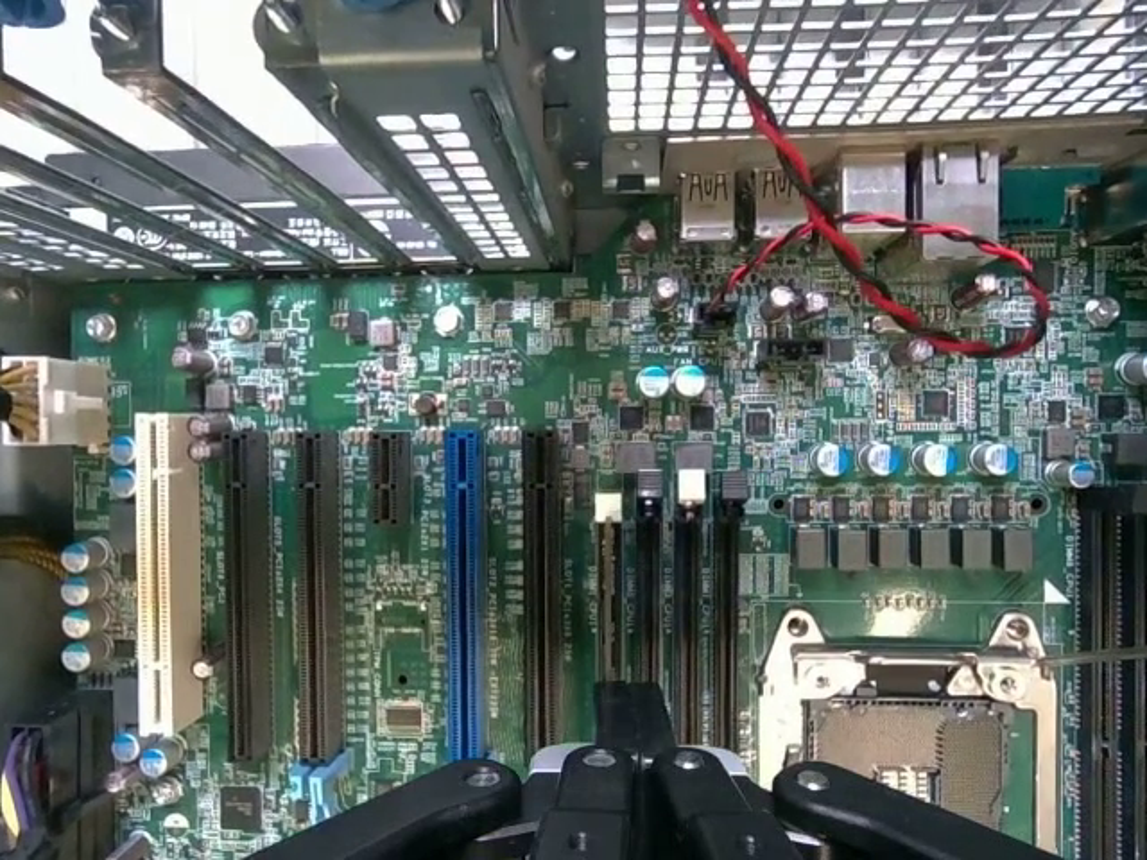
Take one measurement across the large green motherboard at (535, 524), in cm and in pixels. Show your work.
Real size: about 24.6 cm
Edges: (202, 567), (1102, 453)
Size in the image = sqrt((1102 - 202)^2 + (567 - 453)^2) = 907 px
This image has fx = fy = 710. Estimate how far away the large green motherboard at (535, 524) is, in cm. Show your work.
Depth = focal length * real size / size in the image = 710 * 24.6 / 907 = 19.3 cm
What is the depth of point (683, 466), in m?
0.183
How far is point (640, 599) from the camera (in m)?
0.188
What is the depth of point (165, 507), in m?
0.184
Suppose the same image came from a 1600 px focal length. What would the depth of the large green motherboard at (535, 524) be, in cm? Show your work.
Depth = focal length * real size / size in the image = 1600 * 24.6 / 907 = 43.4 cm
